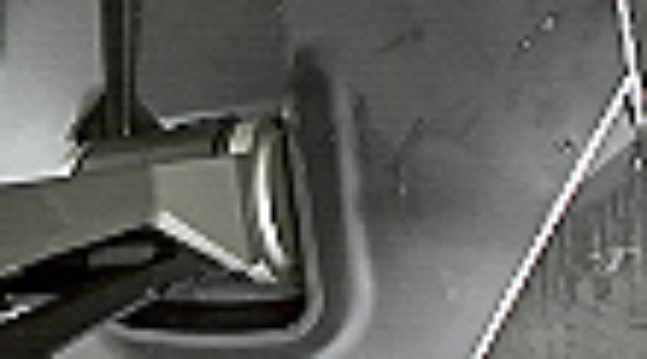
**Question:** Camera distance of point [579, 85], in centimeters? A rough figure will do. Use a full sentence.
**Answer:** Relative to the camera, point [579, 85] sits at a depth of 38 cm.

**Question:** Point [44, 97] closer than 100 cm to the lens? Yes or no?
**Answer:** Yes.

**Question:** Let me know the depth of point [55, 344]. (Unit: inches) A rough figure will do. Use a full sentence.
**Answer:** Point [55, 344] sits 9 in from the camera.

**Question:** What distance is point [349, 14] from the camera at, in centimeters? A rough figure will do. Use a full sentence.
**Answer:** From where the picture was taken, point [349, 14] is about 41 cm away.

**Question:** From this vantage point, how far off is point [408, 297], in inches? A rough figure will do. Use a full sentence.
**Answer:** From the viewpoint of this photo, point [408, 297] is 16 in away.

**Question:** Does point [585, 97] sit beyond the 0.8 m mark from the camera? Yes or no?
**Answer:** No.

